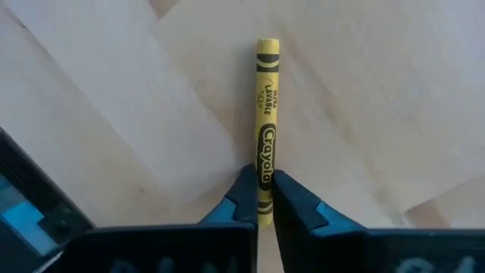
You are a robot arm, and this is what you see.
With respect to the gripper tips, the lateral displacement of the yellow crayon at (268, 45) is 4 mm to the left.
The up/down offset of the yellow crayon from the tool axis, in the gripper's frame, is 56 mm up.
